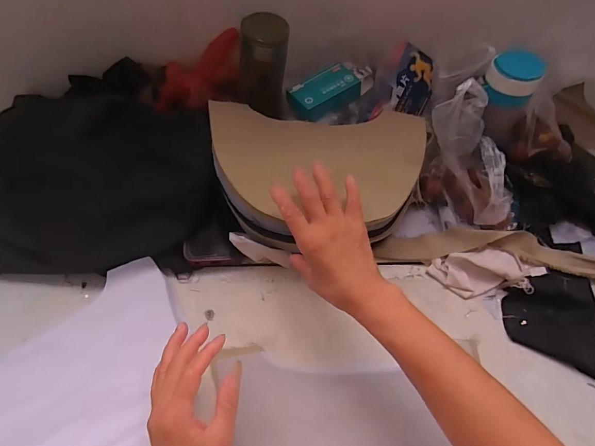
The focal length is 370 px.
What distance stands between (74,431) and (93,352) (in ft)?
0.25

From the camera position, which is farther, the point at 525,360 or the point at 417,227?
the point at 417,227

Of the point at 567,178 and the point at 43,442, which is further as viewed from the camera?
the point at 567,178

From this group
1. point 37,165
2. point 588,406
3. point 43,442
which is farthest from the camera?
point 37,165

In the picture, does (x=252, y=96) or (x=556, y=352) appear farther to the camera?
(x=252, y=96)

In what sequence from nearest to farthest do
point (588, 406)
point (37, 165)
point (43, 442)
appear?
1. point (43, 442)
2. point (588, 406)
3. point (37, 165)

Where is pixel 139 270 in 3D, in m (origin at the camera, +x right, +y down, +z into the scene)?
(-0.190, 0.057, 0.451)

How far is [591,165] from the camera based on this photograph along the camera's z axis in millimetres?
606

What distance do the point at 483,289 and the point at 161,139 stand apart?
474 mm

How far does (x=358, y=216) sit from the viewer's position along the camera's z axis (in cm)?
38.9

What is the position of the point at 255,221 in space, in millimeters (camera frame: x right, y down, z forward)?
(-50, -2, 444)

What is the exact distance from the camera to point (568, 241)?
20.71 inches

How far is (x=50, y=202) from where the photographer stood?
1.600ft

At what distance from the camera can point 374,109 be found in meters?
0.56

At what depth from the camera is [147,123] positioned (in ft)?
1.69

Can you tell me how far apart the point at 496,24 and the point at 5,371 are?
31.94 inches

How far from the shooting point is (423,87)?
57.1 cm

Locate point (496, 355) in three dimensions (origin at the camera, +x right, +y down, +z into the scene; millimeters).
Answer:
(234, 155, 438)

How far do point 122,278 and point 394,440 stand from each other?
348 mm

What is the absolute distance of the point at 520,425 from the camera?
27.5 cm

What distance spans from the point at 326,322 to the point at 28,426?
319 millimetres

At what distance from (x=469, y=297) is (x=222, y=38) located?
1.697 feet

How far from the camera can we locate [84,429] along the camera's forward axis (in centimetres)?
36.3
